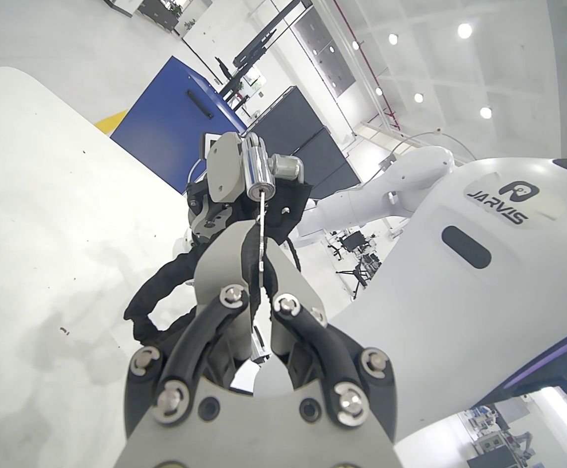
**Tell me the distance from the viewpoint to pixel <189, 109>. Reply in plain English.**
The depth is 99 cm.

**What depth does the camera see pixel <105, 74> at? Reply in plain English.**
Somewhere near 225 cm.

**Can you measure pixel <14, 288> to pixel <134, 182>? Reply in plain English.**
I'd say 38 cm.

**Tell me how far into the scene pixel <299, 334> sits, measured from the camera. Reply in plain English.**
Roughly 8 cm.

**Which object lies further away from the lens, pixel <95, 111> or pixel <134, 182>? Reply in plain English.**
Pixel <95, 111>, it's more distant.

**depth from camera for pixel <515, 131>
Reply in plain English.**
Looks like 394 cm.

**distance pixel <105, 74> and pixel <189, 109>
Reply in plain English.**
222 cm

